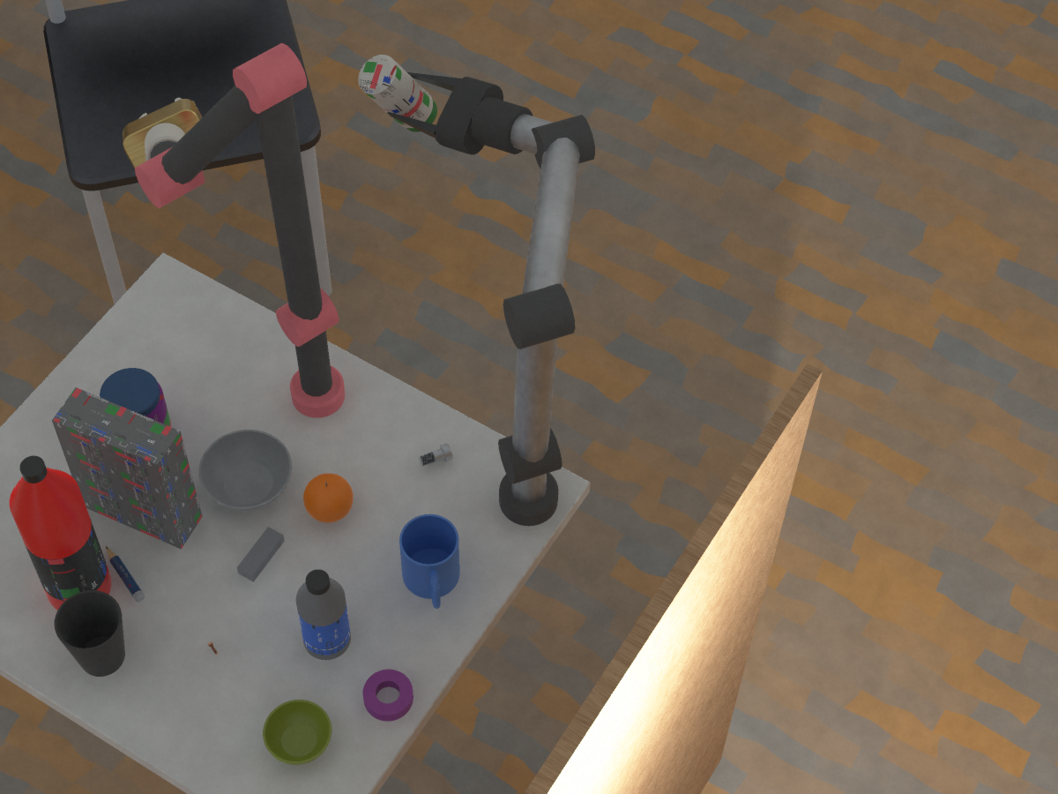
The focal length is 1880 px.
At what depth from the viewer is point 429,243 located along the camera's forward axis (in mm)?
3715

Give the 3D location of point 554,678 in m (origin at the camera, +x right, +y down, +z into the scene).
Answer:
(0.043, 0.481, 3.202)

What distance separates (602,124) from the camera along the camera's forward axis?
389.5 centimetres

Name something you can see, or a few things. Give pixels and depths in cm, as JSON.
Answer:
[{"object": "bolt", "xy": [436, 455], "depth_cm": 264.2}]

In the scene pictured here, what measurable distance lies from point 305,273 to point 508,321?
0.338 metres

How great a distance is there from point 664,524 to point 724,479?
148 mm

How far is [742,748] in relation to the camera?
10.293 feet

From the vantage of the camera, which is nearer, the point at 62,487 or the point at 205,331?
the point at 62,487

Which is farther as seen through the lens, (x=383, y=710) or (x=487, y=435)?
(x=487, y=435)

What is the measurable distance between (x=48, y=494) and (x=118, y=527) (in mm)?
295

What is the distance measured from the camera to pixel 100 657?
240.7 centimetres

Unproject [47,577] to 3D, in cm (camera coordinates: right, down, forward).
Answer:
(-62.5, 23.4, 243.6)

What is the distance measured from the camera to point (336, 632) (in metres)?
2.431

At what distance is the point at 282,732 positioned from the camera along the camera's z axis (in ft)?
7.952

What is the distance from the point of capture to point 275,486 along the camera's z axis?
8.603 feet

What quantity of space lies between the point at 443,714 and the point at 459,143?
3.504 ft

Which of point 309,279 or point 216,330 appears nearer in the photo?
point 309,279

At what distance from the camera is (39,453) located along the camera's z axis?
2656 millimetres
